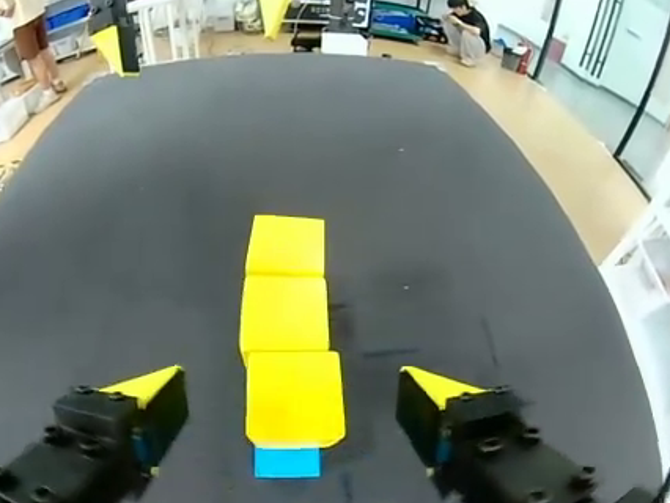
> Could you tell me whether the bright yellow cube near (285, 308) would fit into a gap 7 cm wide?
Yes.
